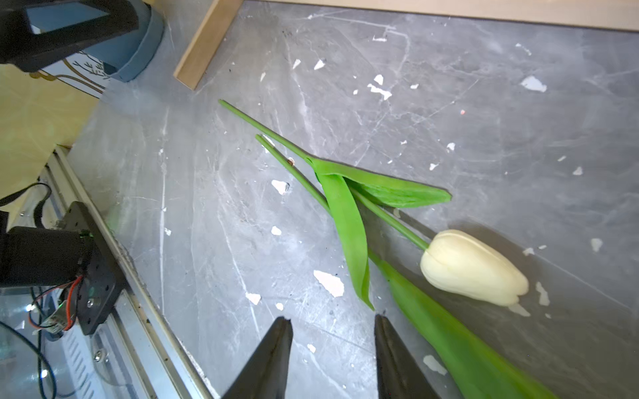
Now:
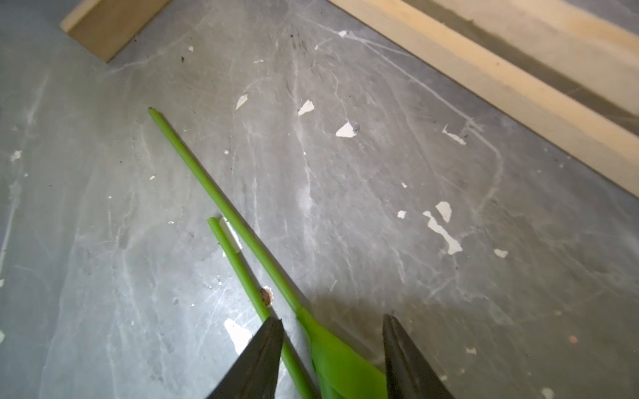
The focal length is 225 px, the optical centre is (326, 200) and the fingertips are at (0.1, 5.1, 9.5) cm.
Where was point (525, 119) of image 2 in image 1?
[419, 9]
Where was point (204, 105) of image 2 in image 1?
[244, 87]
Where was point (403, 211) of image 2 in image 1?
[356, 90]
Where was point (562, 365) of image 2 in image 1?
[457, 127]
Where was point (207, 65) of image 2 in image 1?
[242, 67]
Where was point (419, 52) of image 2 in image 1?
[353, 4]
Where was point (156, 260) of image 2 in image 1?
[233, 168]
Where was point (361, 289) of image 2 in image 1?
[339, 137]
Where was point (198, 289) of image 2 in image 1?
[256, 173]
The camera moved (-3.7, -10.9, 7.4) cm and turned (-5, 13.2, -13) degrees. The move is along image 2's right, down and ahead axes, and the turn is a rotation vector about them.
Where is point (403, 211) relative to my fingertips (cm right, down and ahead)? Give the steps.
In image 1: (356, 90)
Lens distortion: small, but non-square pixels can throw off triangulation
Depth ~ 11.7 cm
Right of the camera = (x - centre x) * depth / focal length = (403 - 326) * 11.7 / 225 = 4.0 cm
Down from the camera = (y - centre y) * depth / focal length = (211 - 200) * 11.7 / 225 = 0.6 cm
Offset = (right, down, depth) - fingertips = (4.0, 0.6, 11.7) - (0.1, 5.1, 9.5) = (3.9, -4.5, 2.2) cm
Between the fingers? no
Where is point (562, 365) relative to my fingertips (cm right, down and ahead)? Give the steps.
In image 1: (457, 127)
Lens distortion: small
With the camera's turn undone = (457, 127) rotated by (5, -13.2, 13) degrees = (411, 137)
Parallax in y = 137 - 365 = -228 px
Pixels from centre = 137 - 200 = -63 px
Depth = (focal length * move down - pixels from centre * move ahead) / parallax = (225 * (-10.9) - (-63) * 7.4) / (-228) = (-2452.5 - (-466.2)) / (-228) = -1986.3 / (-228) = 8.7 cm
Right of the camera ~ 9.1 cm
Down from the camera ~ 6.0 cm
Offset = (right, down, depth) - fingertips = (9.1, 6.0, 8.7) - (0.1, 5.1, 9.5) = (9.0, 0.9, -0.8) cm
Between the fingers? no
